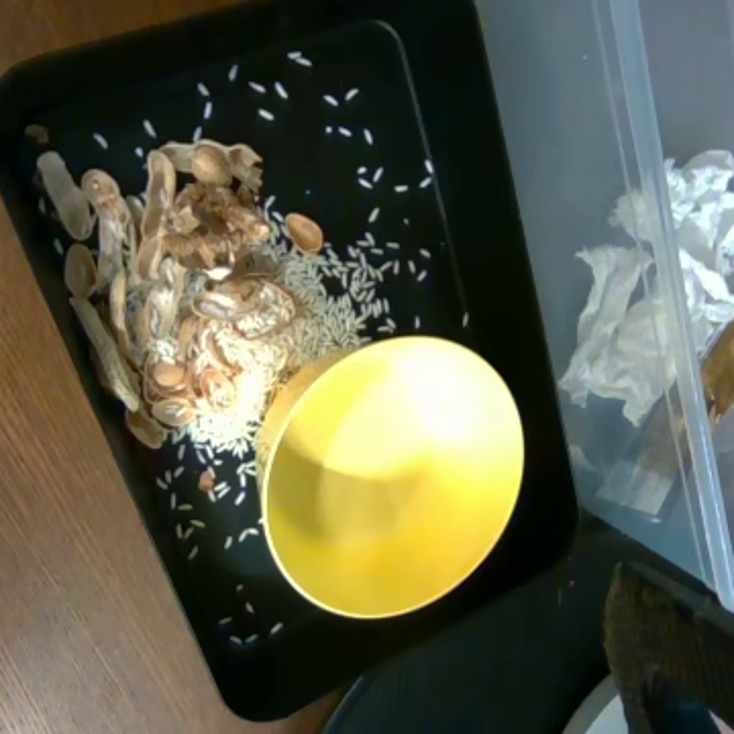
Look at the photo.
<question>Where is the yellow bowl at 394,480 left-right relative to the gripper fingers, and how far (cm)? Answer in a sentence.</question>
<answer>With respect to the gripper tips, the lateral displacement of the yellow bowl at 394,480 is 4.9 centimetres right.</answer>
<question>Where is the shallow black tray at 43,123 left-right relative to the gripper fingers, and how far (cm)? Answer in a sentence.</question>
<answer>With respect to the gripper tips, the lateral displacement of the shallow black tray at 43,123 is 9.0 centimetres left.</answer>
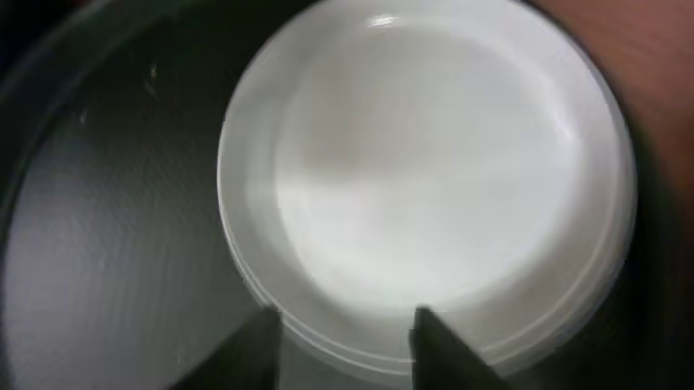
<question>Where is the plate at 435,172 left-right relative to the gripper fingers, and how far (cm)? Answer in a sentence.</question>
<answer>With respect to the gripper tips, the lateral displacement of the plate is 4.6 centimetres right.</answer>
